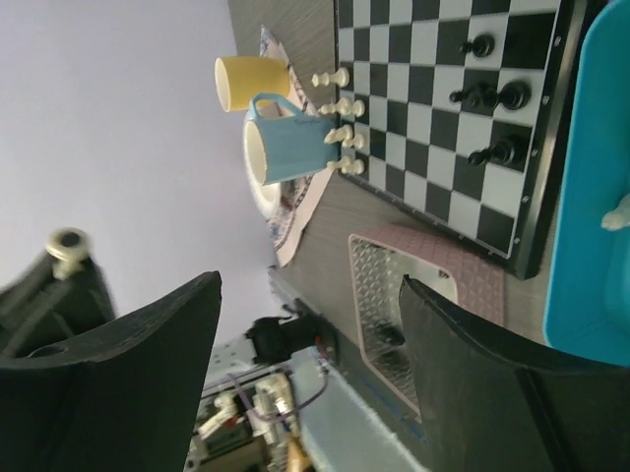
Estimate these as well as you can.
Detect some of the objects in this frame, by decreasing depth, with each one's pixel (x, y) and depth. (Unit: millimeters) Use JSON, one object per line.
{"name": "white plate", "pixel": [267, 198], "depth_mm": 764}
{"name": "patterned cloth", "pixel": [300, 198], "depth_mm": 685}
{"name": "yellow cup", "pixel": [238, 79], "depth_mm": 570}
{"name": "white chess piece", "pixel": [345, 161], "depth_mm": 462}
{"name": "blue mug", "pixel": [277, 149], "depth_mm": 458}
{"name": "white chess piece", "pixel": [346, 132], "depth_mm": 443}
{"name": "white chess piece", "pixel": [356, 167], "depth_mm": 442}
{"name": "white chess piece", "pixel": [358, 141], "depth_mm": 425}
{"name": "white chess piece", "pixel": [341, 78], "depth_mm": 423}
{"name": "white chess piece", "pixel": [344, 106], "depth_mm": 420}
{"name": "black and white chessboard", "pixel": [404, 59], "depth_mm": 333}
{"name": "black chess piece", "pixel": [481, 46], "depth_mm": 250}
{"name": "black chess piece", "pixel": [508, 149], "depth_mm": 250}
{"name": "black chess piece", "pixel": [516, 94], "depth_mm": 235}
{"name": "blue plastic tray", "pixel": [588, 311], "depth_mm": 231}
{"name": "black chess piece", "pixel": [473, 95], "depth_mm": 229}

